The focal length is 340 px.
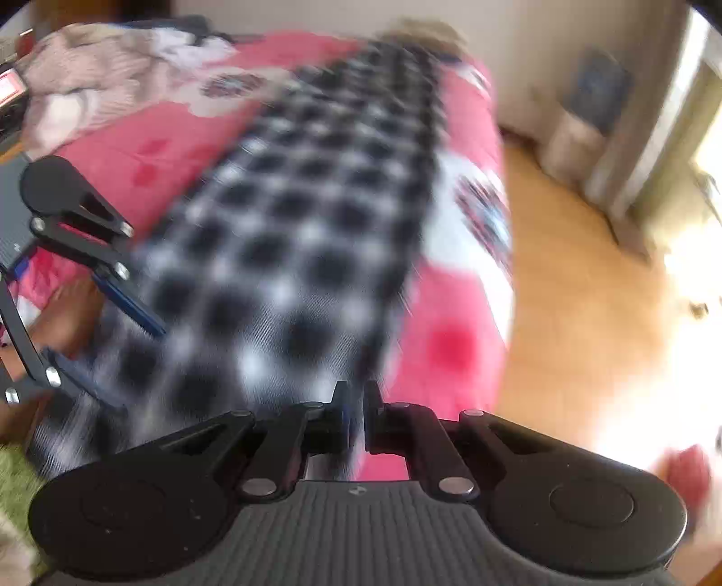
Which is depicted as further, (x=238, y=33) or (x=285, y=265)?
(x=238, y=33)

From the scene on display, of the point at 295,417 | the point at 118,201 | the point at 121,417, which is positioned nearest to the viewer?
the point at 295,417

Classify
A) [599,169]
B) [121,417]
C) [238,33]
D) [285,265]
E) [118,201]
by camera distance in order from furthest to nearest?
1. [599,169]
2. [238,33]
3. [118,201]
4. [285,265]
5. [121,417]

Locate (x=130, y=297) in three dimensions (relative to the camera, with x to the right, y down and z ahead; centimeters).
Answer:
(-17.3, -1.0, 21.2)

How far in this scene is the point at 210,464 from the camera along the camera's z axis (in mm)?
63

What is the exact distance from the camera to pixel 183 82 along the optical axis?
0.515 meters

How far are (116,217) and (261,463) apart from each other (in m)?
0.241

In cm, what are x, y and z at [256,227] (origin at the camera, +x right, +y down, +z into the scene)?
(-9.5, -7.7, 29.4)

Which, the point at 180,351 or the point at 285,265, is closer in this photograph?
the point at 180,351

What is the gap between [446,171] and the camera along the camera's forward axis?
394 millimetres

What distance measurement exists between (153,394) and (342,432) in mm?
187

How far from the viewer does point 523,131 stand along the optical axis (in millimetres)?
1558

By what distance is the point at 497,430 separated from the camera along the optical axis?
8.2 centimetres

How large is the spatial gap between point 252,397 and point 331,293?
10.5 cm

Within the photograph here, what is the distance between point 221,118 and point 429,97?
35.3cm

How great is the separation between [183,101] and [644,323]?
167.0 centimetres

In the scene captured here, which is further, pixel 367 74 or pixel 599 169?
pixel 599 169

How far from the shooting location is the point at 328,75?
51.0 cm

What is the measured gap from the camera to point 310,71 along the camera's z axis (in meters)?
0.506

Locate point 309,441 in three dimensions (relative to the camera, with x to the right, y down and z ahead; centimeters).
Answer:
(-1.5, 3.8, 9.2)

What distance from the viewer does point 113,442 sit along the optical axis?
0.186m

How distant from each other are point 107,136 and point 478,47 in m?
1.711

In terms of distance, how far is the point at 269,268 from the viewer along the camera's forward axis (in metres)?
0.271
